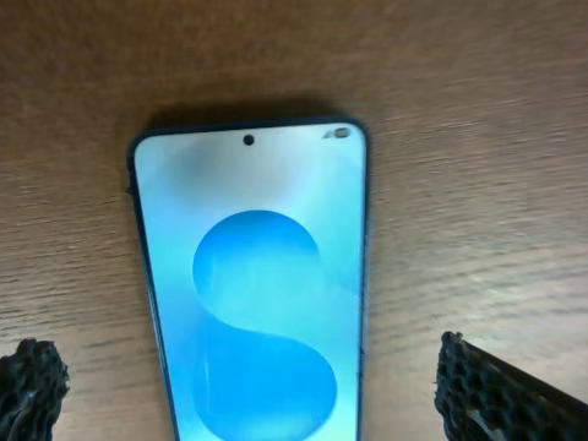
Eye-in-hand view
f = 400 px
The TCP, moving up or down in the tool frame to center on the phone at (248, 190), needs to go 0.026 meters up.
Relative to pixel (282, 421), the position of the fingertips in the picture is higher.
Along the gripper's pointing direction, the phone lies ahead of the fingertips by 0.045 meters.
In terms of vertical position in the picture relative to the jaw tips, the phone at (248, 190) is further up.
